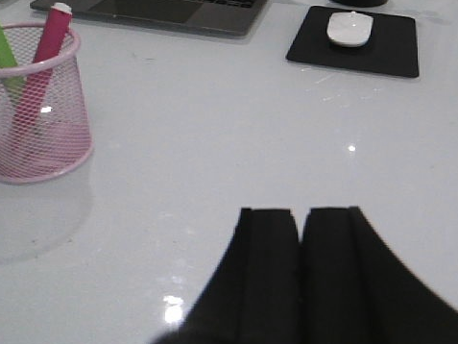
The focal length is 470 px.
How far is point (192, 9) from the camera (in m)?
0.673
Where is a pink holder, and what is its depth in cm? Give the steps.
Position in the image: (38, 121)
Opposite edges: (40, 24), (40, 180)
Apparent size = 180 - 24 = 156 px
True size ~ 12.5 cm
Distance = focal length * true size / apparent size = 470 * 12.5 / 156 = 37.7 cm
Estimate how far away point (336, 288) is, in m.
0.089
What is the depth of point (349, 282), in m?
0.090
